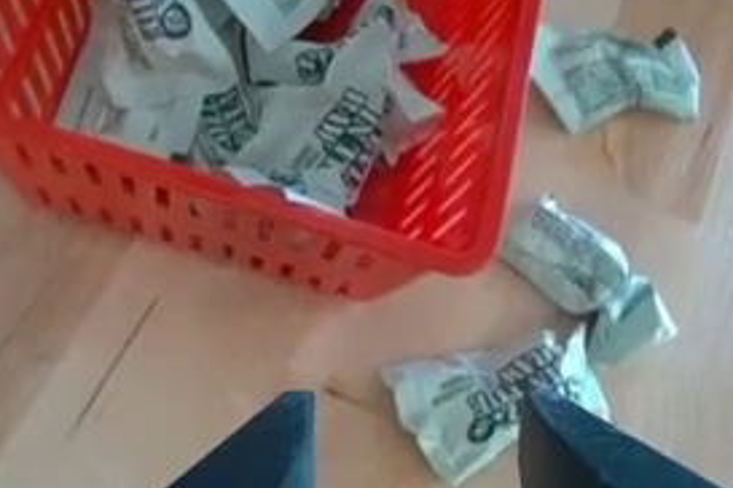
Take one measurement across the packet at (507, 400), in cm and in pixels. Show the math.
Actual span ≈ 4.7 cm
Opposite edges: (409, 430), (592, 375)
Span in the image = √((592 - 409)² + (430 - 375)²) = 191 px
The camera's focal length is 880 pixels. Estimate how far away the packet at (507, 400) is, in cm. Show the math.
Distance = focal length · actual span / span in the image = 880 · 4.7 / 191 = 21.7 cm
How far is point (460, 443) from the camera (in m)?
0.202
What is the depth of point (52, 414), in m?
0.190
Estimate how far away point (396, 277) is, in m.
0.181
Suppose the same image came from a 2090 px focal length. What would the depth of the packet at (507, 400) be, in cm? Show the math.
Distance = focal length · actual span / span in the image = 2090 · 4.7 / 191 = 51.4 cm
